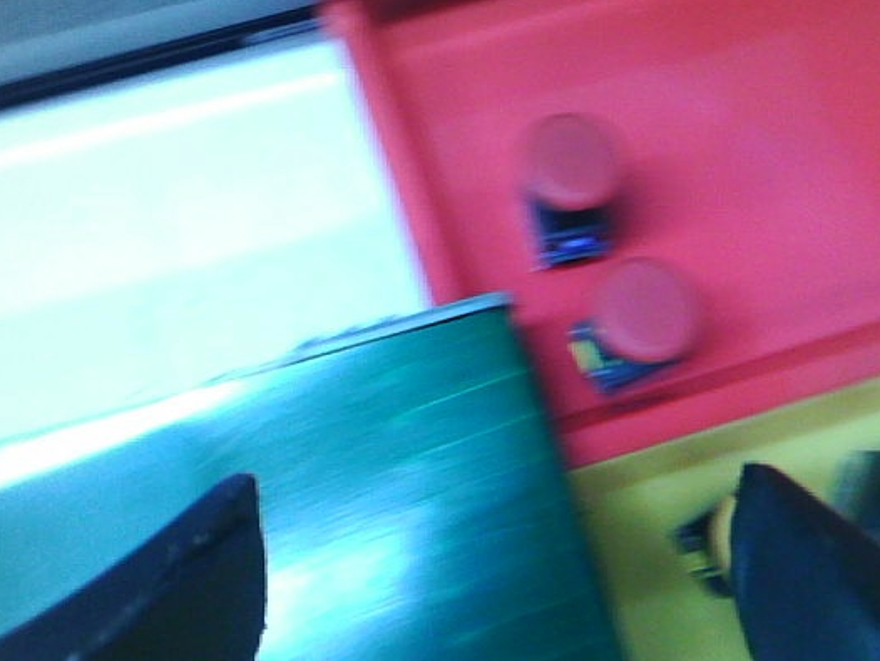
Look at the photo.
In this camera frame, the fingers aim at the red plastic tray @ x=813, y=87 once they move up.
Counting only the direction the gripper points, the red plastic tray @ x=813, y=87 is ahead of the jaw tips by 30.8 centimetres.
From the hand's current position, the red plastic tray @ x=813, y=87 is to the right.
